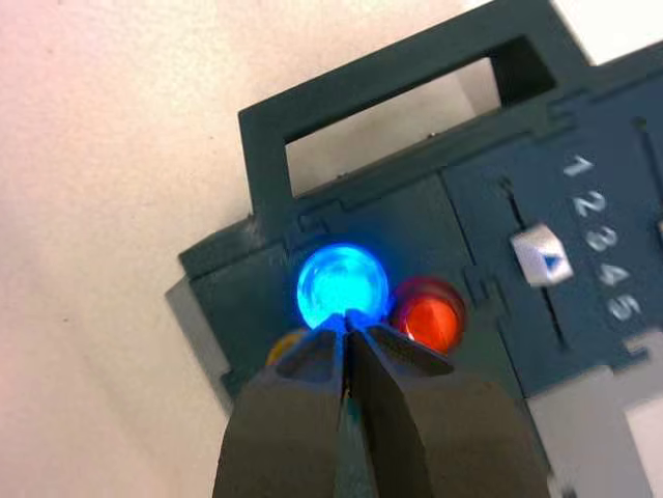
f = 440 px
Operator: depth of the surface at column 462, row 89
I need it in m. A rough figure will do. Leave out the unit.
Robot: 0.25
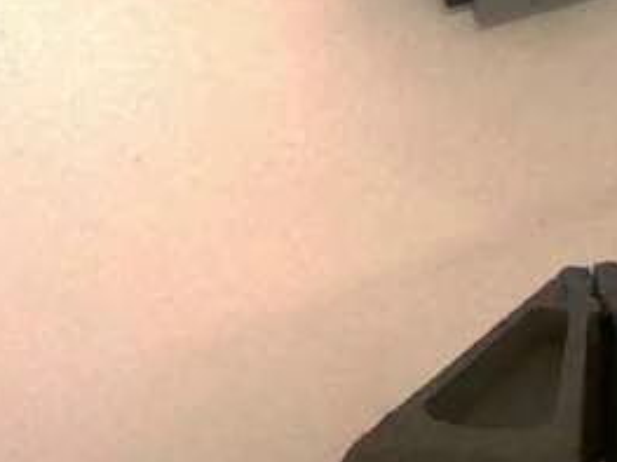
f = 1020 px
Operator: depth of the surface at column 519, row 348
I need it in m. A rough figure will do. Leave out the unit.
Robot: 0.11
